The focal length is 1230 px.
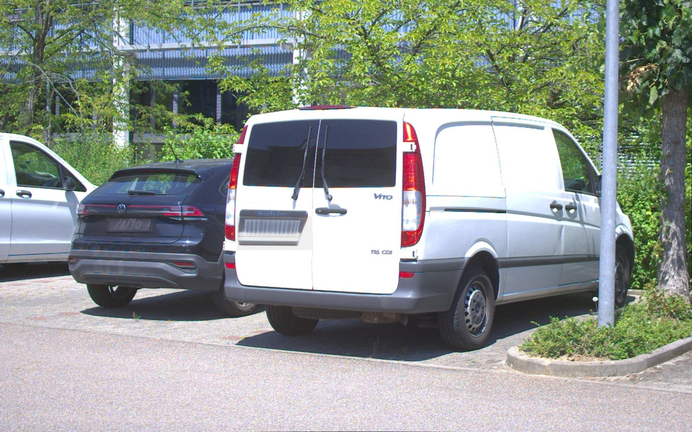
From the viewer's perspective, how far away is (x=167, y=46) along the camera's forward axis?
104 feet

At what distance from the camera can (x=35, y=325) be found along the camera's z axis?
11407 mm

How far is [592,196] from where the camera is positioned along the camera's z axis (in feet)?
37.8

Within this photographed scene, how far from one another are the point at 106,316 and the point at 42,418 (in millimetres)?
4627

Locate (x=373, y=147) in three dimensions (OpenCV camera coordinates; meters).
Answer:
(0.22, -0.47, 9.07)

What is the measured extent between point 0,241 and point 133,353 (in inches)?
224

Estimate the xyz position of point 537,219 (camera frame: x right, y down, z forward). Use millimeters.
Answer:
(1624, 65, 10346)

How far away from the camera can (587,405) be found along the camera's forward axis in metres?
7.62

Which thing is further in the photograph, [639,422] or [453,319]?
[453,319]

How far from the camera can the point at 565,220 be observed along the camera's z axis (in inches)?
425

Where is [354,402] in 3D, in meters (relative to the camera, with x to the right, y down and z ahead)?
(0.07, 1.20, 7.82)

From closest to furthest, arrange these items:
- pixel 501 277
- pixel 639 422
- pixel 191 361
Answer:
pixel 639 422
pixel 191 361
pixel 501 277

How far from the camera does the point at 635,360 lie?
858cm

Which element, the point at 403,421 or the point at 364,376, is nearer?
the point at 403,421

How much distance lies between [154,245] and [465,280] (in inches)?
133

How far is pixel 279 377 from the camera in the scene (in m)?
8.69

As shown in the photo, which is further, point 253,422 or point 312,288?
point 312,288

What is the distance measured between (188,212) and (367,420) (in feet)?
14.4

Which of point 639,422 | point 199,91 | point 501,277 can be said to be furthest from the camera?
point 199,91

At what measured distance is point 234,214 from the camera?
9.69 m

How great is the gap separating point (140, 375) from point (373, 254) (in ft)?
6.18

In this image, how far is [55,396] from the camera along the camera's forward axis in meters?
8.15

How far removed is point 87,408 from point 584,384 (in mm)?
3261
